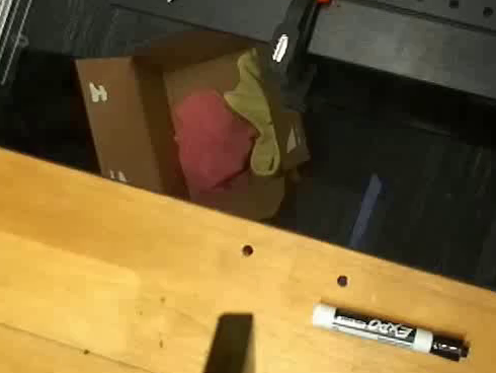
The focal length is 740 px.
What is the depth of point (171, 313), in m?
0.607
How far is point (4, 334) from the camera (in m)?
0.630
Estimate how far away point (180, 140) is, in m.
1.432
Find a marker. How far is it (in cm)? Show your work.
Pixel: (333, 318)
Edge pixels: (314, 313), (468, 352)
Size in pixels = sqrt((468 - 314)^2 + (352 - 313)^2) = 159 px
Actual size ≈ 12.0 cm
Depth = focal length * actual size / size in pixels = 740 * 12.0 / 159 = 55.8 cm
